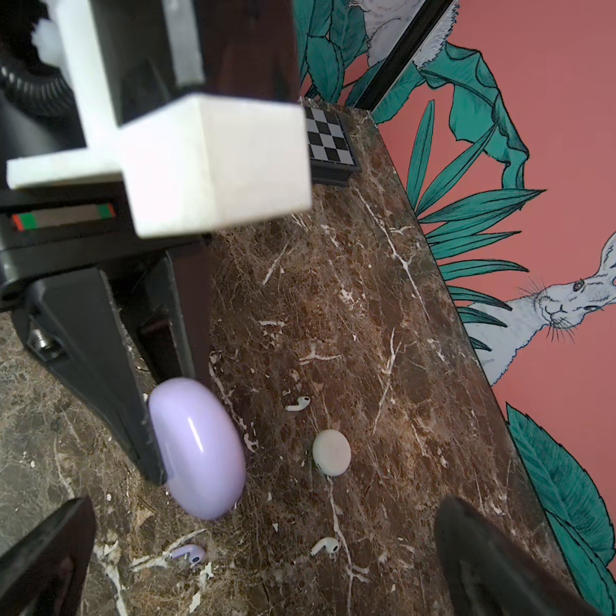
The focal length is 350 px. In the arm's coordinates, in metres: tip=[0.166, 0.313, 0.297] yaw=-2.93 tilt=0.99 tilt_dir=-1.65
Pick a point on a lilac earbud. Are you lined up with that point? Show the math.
Lilac earbud: pixel (190, 550)
Going straight down, the gripper lands at: (225, 514)
Error right in the picture ≈ 0.051 m (as if seen from straight overhead; perspective puts the point's pixel left of the landing spot)
Error up in the picture ≈ -0.034 m
Picture right, in the arm's axes = (cos(yaw), sin(yaw)) = (cos(-2.93), sin(-2.93)) = (-0.978, -0.210)
Picture up, in the arm's axes = (-sin(yaw), cos(yaw)) = (0.210, -0.978)
Move = error right × picture right + error up × picture up = 0.051 × (-0.978, -0.210) + (-0.034) × (0.210, -0.978) = (-0.057, 0.023) m
Target = tip + move = (0.166, 0.313) + (-0.057, 0.023) = (0.109, 0.336) m
Distance to move = √((-0.057)² + 0.023²) = 0.061 m
Lined up (within 0.02 m)? 0.061 ≥ 0.02, so no
